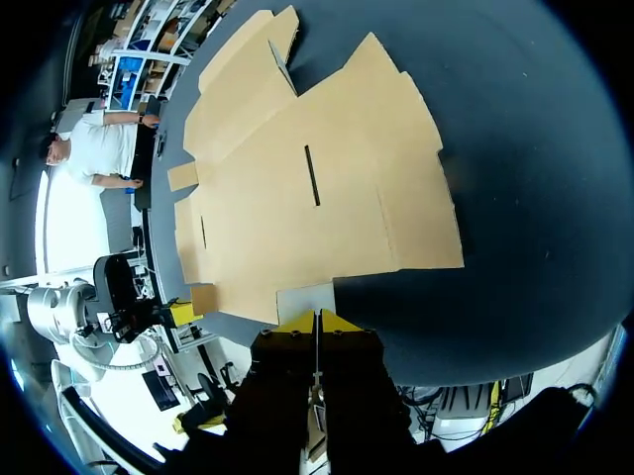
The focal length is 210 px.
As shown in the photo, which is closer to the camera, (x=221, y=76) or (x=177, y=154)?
(x=221, y=76)

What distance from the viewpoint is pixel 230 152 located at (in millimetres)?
196

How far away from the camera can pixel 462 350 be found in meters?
0.084

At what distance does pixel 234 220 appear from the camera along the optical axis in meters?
0.198

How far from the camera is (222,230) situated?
215 millimetres

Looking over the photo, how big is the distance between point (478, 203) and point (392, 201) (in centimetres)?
4.5

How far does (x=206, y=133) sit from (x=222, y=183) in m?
0.099

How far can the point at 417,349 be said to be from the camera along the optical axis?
101 mm

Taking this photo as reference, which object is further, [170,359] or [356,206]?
[170,359]

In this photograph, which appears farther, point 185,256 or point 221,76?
point 185,256

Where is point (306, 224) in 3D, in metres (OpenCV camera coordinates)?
(-0.009, -0.009, 0.141)

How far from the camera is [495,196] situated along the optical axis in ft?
0.234

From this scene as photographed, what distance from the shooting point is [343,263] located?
126 millimetres

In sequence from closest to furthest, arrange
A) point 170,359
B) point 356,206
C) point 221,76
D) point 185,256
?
point 356,206 → point 221,76 → point 185,256 → point 170,359

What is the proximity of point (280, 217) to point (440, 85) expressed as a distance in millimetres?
141

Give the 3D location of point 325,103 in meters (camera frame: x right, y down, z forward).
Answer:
(0.004, -0.092, 0.121)

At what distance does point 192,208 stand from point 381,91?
292mm

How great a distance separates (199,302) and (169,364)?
106.10 inches

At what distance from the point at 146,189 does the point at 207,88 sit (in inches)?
50.11

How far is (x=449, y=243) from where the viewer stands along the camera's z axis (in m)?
0.074

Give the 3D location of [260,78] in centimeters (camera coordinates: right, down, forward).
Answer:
(-5.9, -16.0, 15.9)

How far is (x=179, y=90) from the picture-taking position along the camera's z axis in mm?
383

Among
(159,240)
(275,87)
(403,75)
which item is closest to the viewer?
(403,75)
